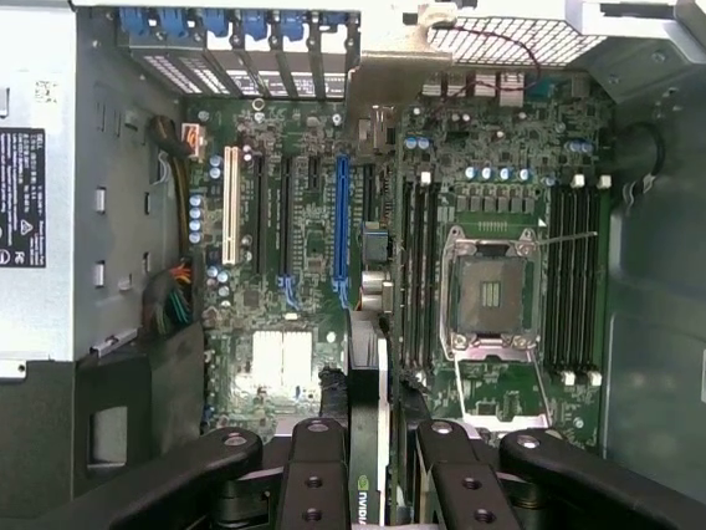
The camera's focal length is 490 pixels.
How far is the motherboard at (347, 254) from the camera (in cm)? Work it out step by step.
Real span ≈ 31.6 cm
Opposite edges: (191, 250), (605, 262)
Span in pixels = √((605 − 191)² + (262 − 250)²) = 414 px
Distance from the camera = focal length × real span / span in pixels = 490 × 31.6 / 414 = 37.4 cm
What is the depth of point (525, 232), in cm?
37.3
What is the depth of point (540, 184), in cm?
37.2
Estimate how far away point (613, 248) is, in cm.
37.0
